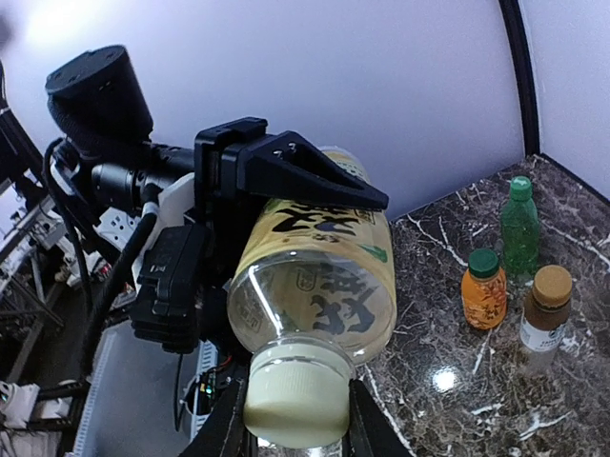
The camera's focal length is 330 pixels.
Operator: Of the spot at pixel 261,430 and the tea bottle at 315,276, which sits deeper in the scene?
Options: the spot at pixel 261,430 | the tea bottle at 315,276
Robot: the tea bottle at 315,276
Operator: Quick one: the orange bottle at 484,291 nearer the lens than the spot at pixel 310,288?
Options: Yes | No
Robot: No
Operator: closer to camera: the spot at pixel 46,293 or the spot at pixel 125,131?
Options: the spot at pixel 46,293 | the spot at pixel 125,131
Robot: the spot at pixel 125,131
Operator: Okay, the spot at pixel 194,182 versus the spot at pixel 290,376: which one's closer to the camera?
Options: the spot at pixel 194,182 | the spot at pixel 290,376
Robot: the spot at pixel 290,376
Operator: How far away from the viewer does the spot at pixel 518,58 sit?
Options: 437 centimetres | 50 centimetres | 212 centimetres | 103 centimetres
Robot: 50 centimetres
